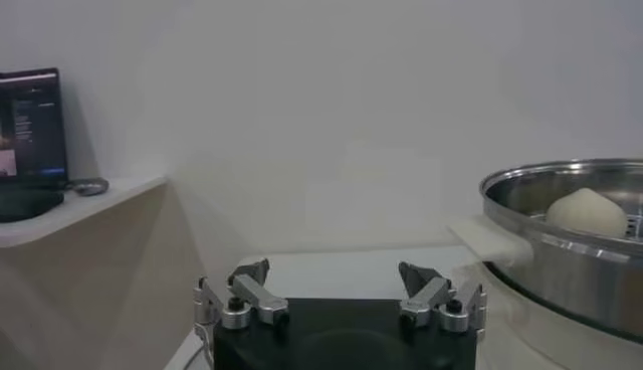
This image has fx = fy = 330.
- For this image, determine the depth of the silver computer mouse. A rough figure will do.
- about 62 cm
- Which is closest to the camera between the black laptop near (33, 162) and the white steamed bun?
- the white steamed bun
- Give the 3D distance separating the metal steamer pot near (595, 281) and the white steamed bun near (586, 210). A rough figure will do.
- about 19 cm
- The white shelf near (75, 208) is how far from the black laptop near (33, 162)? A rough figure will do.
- about 32 cm
